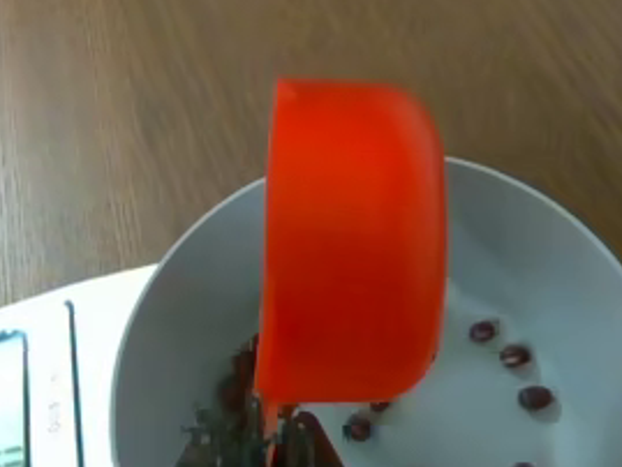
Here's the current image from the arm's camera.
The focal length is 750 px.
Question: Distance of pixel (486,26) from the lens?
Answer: Approximately 13.2 inches

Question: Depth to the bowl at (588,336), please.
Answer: Approximately 7.4 inches

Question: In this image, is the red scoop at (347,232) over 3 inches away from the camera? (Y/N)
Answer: Y

